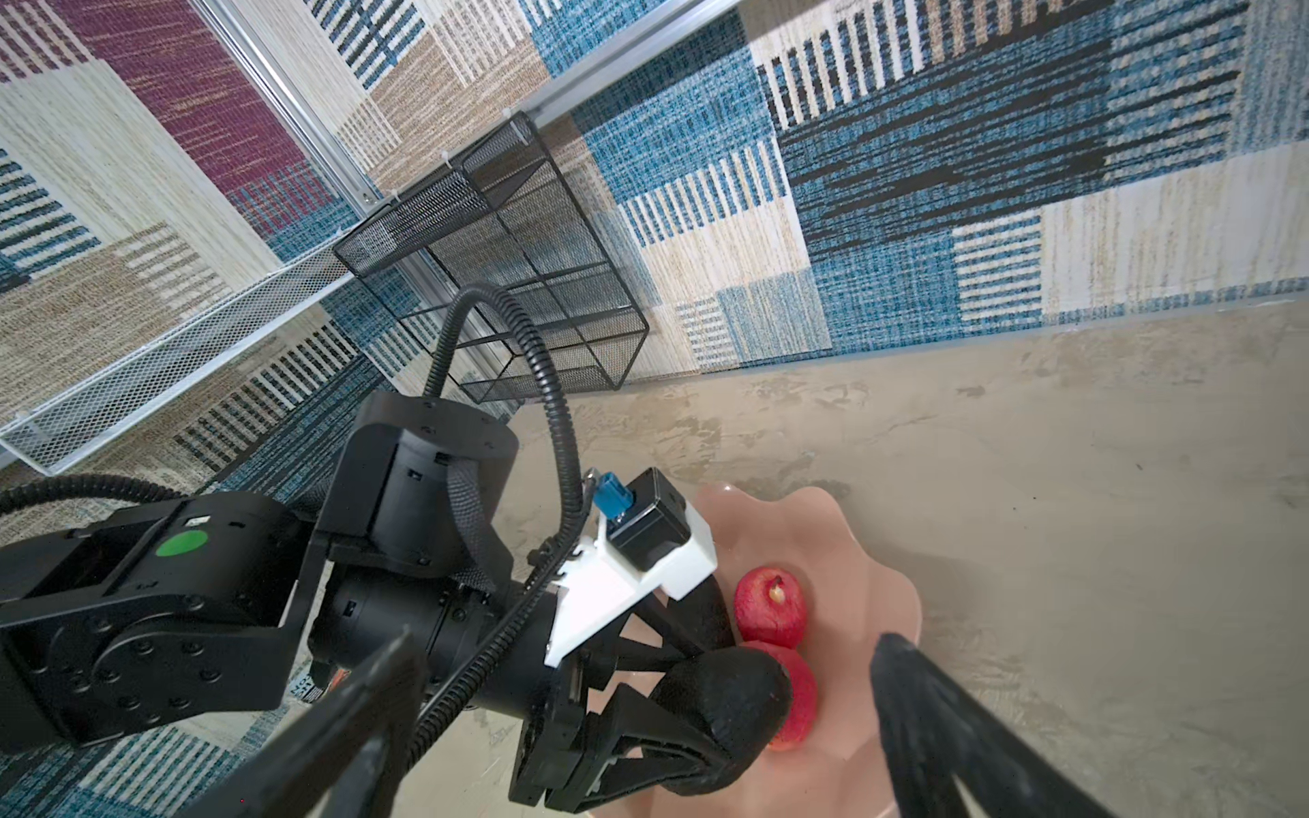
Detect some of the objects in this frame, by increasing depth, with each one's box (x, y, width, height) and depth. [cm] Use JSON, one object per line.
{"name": "red apple", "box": [743, 641, 74, 110], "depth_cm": 27.9}
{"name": "pink scalloped plate", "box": [588, 484, 334, 334], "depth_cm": 32.4}
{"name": "red apple", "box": [734, 566, 73, 82], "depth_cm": 32.6}
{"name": "black wire basket", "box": [333, 113, 316, 290], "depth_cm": 67.4}

